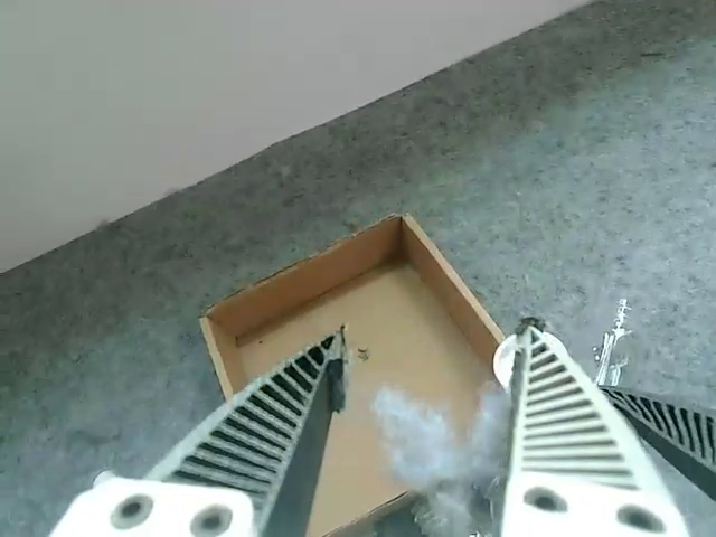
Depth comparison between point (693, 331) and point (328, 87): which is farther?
point (328, 87)
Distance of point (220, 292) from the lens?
around 0.347 metres
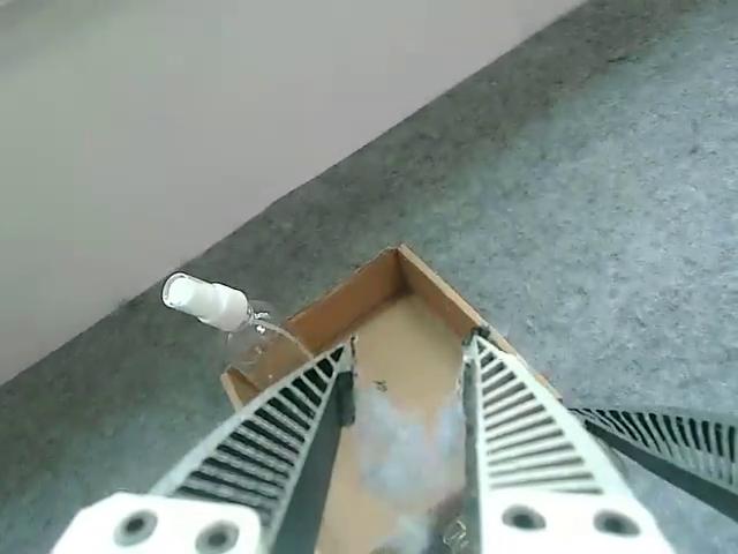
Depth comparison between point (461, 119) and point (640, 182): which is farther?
point (461, 119)
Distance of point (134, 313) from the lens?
around 0.437 metres
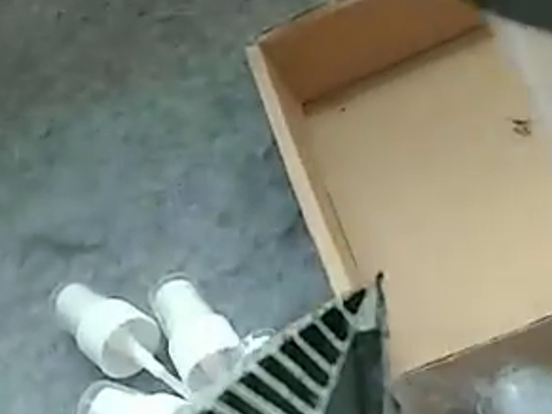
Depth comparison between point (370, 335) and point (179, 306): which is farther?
point (179, 306)
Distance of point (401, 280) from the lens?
around 0.288 metres
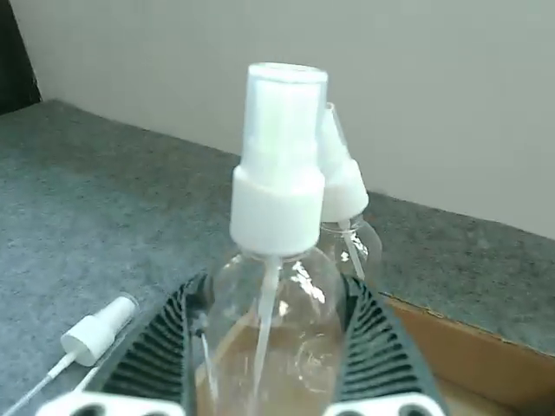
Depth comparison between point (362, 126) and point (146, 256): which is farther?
point (362, 126)
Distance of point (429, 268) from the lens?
around 0.280 metres
